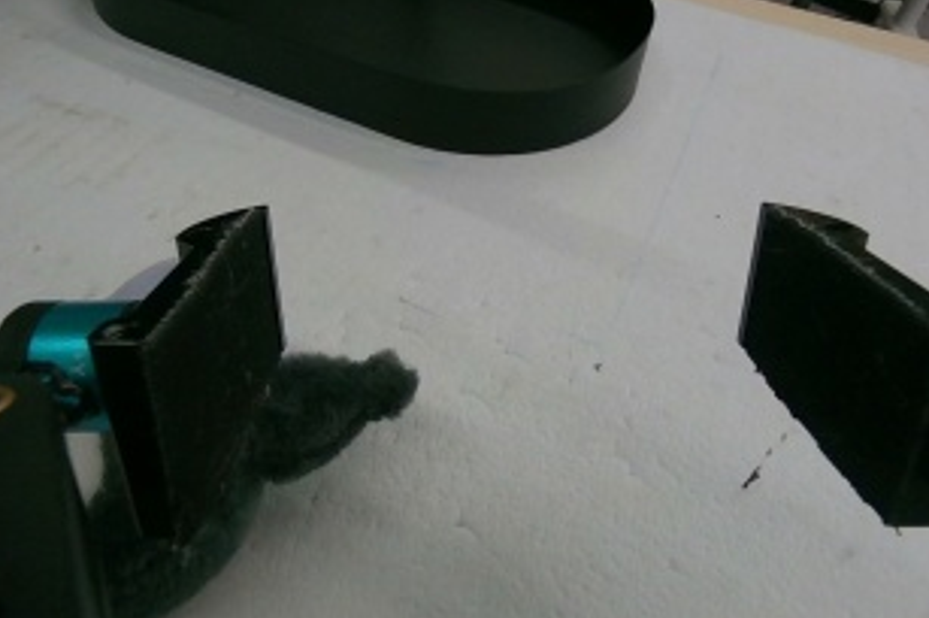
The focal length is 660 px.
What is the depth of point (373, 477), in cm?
17.2
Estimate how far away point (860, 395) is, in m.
0.084
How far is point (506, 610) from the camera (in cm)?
15.1
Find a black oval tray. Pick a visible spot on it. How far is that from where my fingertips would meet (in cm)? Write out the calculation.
Where the fingertips would meet: pixel (511, 319), depth ≈ 11.2 cm
Black oval tray: pixel (452, 31), depth ≈ 32.9 cm
Forward = object depth - fingertip depth = 32.9 - 11.2 = 21.7 cm
Right of the fingertips ≈ -1.2 cm
Down from the fingertips ≈ -13.1 cm
Straight-line distance = √(forward² + right² + down²) = √(21.7² + (-1.2)² + (-13.1)²) = 25.4 cm
